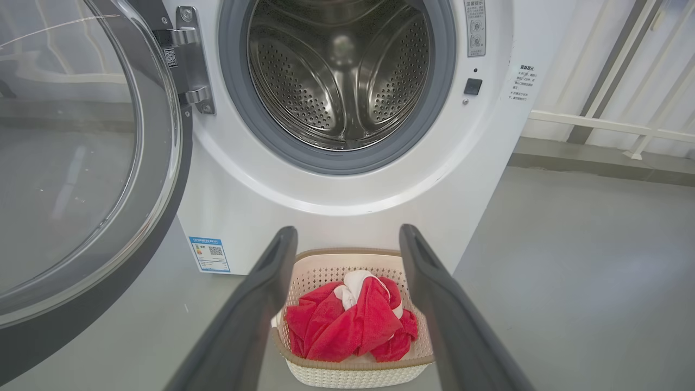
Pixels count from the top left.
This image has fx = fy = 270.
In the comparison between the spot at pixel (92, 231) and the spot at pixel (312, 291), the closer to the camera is the spot at pixel (92, 231).
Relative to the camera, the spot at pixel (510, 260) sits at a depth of 32.6 inches.
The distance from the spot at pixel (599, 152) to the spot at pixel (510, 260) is 42.7 inches.
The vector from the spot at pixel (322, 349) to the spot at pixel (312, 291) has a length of 4.9 inches.
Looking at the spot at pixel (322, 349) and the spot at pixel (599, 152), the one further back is the spot at pixel (599, 152).
